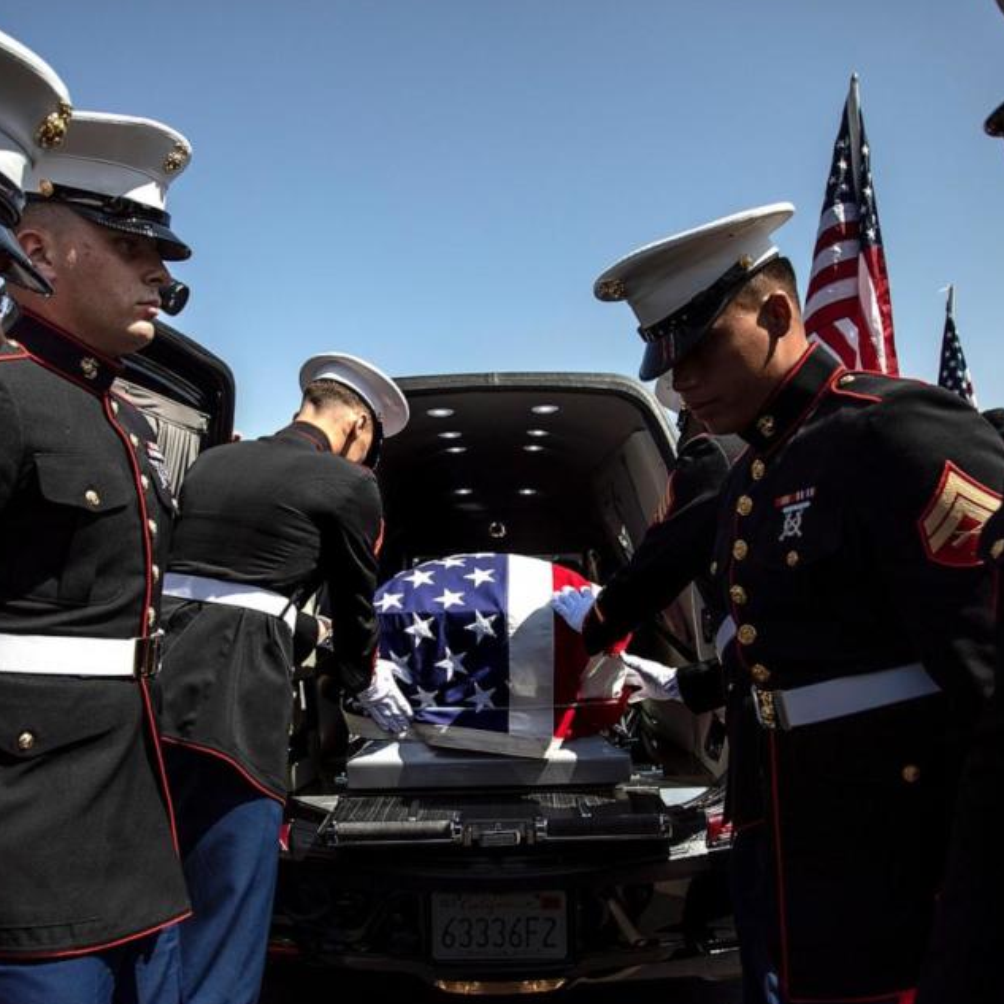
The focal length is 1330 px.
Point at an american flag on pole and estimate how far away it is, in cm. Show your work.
Position in the image: (850, 256)
Opposite edges: (854, 75), (854, 367)
Size in the image = 367 - 75 = 292 px
Actual size ≈ 108.5 cm
Depth = focal length * actual size / size in the image = 1330 * 108.5 / 292 = 494.2 cm
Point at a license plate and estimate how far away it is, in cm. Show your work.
Position in the image: (500, 927)
Opposite edges: (433, 927), (563, 927)
Size in the image = 563 - 433 = 130 px
Actual size ≈ 27.6 cm
Depth = focal length * actual size / size in the image = 1330 * 27.6 / 130 = 282.4 cm
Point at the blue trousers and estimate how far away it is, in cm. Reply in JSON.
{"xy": [222, 977], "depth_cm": 249.4}
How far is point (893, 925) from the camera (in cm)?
180.8
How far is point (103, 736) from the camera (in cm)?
195.4
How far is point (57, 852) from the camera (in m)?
1.87
